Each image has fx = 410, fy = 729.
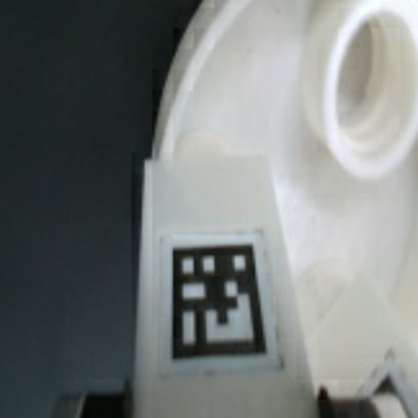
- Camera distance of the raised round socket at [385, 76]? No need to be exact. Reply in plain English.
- Roughly 13 centimetres.
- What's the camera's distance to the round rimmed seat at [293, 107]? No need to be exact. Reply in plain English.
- I'd say 14 centimetres.
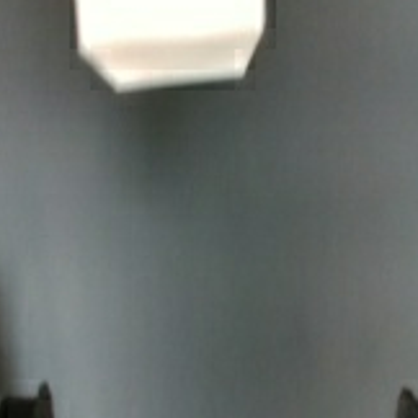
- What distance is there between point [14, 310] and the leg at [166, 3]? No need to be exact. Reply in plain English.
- Straight line: 8 centimetres.
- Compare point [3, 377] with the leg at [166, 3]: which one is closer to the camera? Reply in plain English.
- Going with the leg at [166, 3].
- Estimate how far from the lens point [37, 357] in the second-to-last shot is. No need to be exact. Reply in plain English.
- It's about 15 centimetres away.
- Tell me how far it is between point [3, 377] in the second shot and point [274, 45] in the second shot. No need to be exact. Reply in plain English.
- The distance is about 10 centimetres.
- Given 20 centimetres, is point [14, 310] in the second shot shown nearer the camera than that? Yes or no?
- Yes
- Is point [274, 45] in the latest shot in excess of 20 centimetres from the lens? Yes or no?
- No
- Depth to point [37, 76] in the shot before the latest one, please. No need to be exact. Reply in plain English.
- Maybe 13 centimetres.
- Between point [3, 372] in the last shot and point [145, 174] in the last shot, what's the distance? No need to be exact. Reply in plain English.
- Best guess: 6 centimetres.
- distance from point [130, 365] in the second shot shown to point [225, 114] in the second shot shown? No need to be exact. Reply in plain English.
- Just about 5 centimetres.
